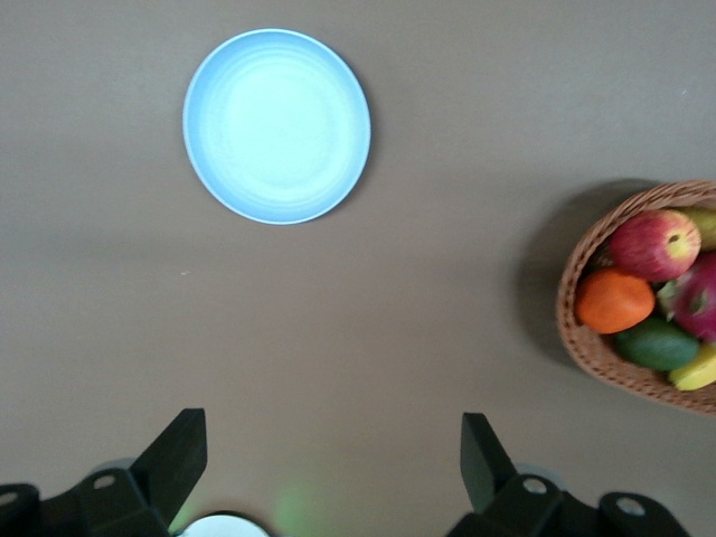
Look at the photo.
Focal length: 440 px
Query: What is the distance between the camera and the apple at pixel (655,243)? Roughly is fine.
Result: The apple at pixel (655,243) sits about 407 mm away.
Query: Say the depth of the spot at pixel (601,462). Roughly is fine.
Result: It's about 611 mm away.
Query: Seen from the camera, which is farther off, the spot at pixel (87,399) or the blue plate at pixel (276,125)?
Result: The farther one is the spot at pixel (87,399).
Query: More than 230 mm between the camera and the spot at pixel (207,241)? True or false?
Result: True
Query: Estimate the camera's range to the spot at pixel (686,212). Roughly is fine.
Result: Around 448 mm.
Query: How far is the spot at pixel (470,305) from where the picture was taken? Roughly is fine.
Result: 544 mm, roughly.
Query: Need depth of the spot at pixel (468,300) from the camera. Roughly is fine.
Result: That's 541 mm.
Query: How far would I have to move to get from the spot at pixel (87,399) to the spot at pixel (601,462) in a straight line? Roughly is fine.
Result: That's roughly 733 mm.
